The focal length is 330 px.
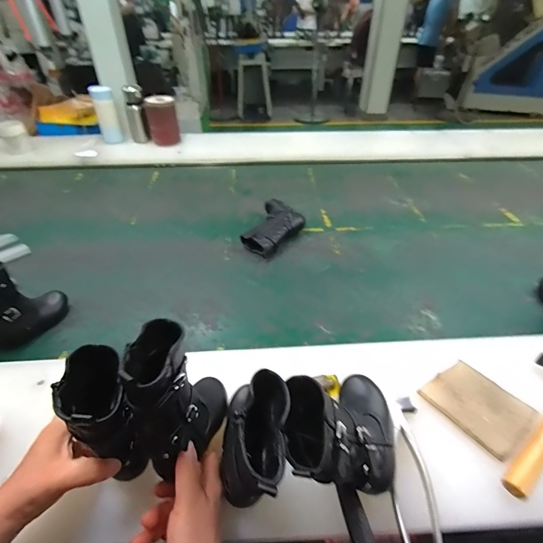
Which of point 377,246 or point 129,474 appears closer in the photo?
point 129,474

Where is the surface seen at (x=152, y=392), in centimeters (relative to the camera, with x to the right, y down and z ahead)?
(-10.2, 10.4, 28.4)

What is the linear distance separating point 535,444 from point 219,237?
70.4 centimetres

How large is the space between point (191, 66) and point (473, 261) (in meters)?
1.93

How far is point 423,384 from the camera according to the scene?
0.48 m

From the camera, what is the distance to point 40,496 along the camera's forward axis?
301 millimetres

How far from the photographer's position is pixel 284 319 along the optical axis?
64.7 cm

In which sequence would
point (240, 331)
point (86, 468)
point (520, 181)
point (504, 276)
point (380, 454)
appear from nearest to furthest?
point (86, 468) → point (380, 454) → point (240, 331) → point (504, 276) → point (520, 181)

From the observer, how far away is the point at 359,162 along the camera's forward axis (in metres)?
1.22

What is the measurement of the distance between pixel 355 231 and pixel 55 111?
135.1 cm

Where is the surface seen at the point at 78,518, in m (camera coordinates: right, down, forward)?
(-0.206, 0.264, 0.353)

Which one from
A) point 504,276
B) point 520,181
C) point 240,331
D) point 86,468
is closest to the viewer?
point 86,468

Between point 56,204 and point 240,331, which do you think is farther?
point 56,204

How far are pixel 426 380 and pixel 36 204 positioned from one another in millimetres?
1262

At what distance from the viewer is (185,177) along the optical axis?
1148 mm

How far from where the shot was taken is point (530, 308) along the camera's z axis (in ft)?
2.19

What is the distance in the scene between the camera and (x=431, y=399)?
460mm

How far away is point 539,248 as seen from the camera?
0.81m

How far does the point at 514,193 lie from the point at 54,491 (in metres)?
1.35

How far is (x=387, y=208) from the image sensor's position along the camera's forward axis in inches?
39.08

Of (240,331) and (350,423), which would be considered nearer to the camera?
(350,423)

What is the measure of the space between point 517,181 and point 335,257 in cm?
81.6

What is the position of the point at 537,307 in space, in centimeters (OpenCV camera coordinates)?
(54.6, 7.4, 67.8)
